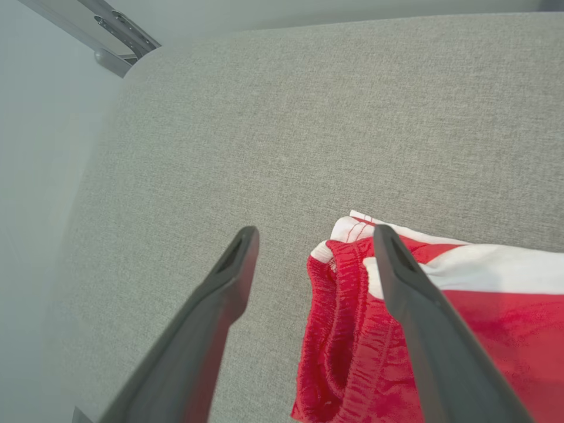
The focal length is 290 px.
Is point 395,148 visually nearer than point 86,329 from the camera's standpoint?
Yes

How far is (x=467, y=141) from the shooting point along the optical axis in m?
0.195

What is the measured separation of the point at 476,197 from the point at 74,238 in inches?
18.32

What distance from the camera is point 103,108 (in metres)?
0.774

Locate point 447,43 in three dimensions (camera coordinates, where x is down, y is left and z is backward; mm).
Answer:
(-140, -137, -225)

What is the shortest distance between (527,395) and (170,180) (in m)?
0.332

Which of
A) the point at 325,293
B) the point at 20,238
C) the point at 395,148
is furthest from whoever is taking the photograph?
the point at 20,238

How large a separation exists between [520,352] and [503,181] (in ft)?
0.361

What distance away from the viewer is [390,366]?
0.133m

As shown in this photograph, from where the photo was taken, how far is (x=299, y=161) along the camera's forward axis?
25.2 cm

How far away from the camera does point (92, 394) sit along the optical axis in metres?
0.335

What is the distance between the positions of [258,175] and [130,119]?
241 millimetres

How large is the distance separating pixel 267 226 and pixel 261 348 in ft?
0.324

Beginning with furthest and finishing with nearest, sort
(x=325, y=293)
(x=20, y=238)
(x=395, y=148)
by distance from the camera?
(x=20, y=238) > (x=395, y=148) > (x=325, y=293)

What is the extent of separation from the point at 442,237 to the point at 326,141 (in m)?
0.120

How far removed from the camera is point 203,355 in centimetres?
6.7

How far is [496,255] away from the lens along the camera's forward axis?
13.9 cm

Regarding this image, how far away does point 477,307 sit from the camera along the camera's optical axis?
130mm

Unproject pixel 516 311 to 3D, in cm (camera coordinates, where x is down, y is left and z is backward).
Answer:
(4.7, -10.9, -12.4)

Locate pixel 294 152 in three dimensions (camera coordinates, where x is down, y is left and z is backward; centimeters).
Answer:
(-5.3, -1.1, -25.7)

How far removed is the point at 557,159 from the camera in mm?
167

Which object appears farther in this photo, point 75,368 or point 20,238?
point 20,238
